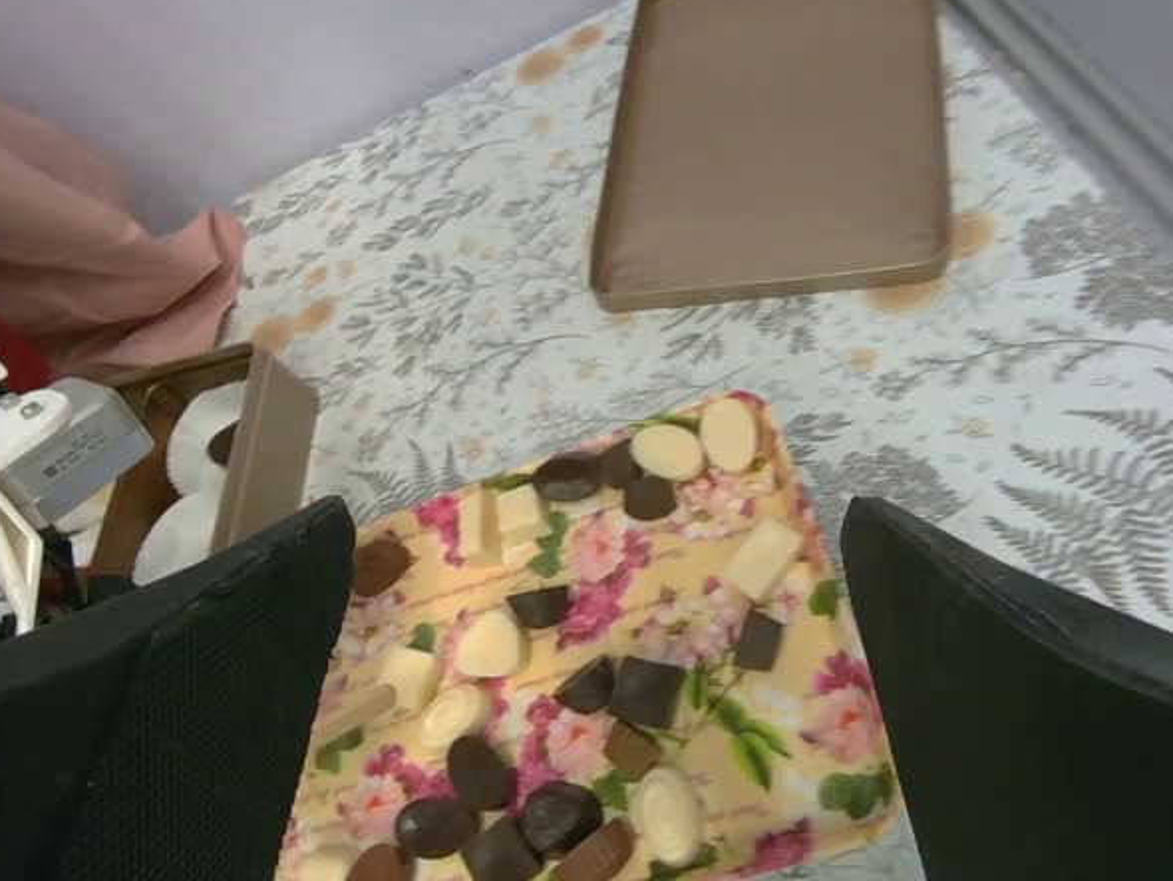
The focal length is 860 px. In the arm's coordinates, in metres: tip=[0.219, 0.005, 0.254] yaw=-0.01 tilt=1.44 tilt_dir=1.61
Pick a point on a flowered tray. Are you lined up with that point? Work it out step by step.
Flowered tray: at (774, 740)
Where the gripper would land if lowered vertically: (809, 762)
Gap right in the image ≈ -0.014 m
Gap up in the image ≈ 0.010 m
Image right, in the arm's axes = (cos(yaw), sin(yaw)) = (cos(-0.01), sin(-0.01)) = (1.000, -0.010)
Image up, in the arm's axes = (-sin(yaw), cos(yaw)) = (0.010, 1.000)
Move = gap right × image right + gap up × image up = -0.014 × (1.000, -0.010) + 0.010 × (0.010, 1.000) = (-0.014, 0.010) m
New position = tip + move = (0.219, 0.005) + (-0.014, 0.010) = (0.205, 0.015) m
Length of the move = √((-0.014)² + 0.010²) = 0.017 m
Lined up (within 0.02 m)? 0.017 < 0.02, so yes
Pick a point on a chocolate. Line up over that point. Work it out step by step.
Chocolate: at (436, 826)
Where the gripper would land if lowered vertically: (809, 762)
Gap right in the image ≈ -0.161 m
Gap up in the image ≈ -0.020 m
Image right, in the arm's axes = (cos(yaw), sin(yaw)) = (cos(-0.01), sin(-0.01)) = (1.000, -0.010)
Image up, in the arm's axes = (-sin(yaw), cos(yaw)) = (0.010, 1.000)
Move = gap right × image right + gap up × image up = -0.161 × (1.000, -0.010) + (-0.020) × (0.010, 1.000) = (-0.161, -0.018) m
New position = tip + move = (0.219, 0.005) + (-0.161, -0.018) = (0.058, -0.013) m
Length of the move = √((-0.161)² + (-0.018)²) = 0.162 m
Lined up already (within 0.02 m)? 0.162 ≥ 0.02, so no
